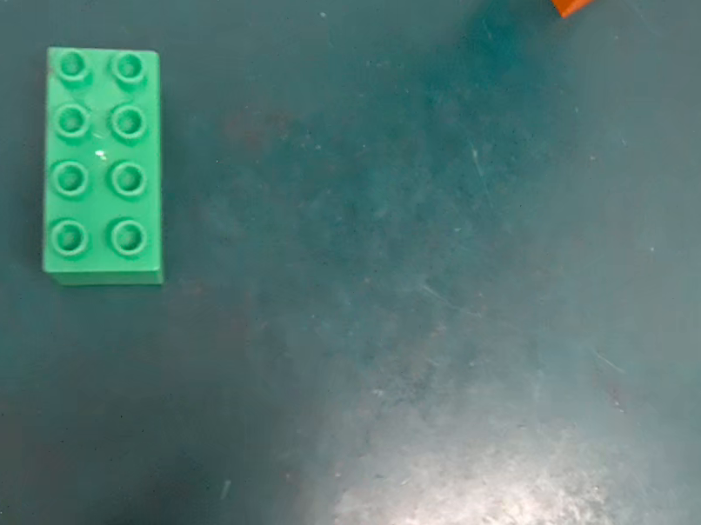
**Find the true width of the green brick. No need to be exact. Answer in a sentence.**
It measures about 0.03 m.

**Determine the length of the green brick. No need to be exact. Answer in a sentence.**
I'd put the green brick at 0.06 m.

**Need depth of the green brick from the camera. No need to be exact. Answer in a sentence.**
It's 0.17 m away.

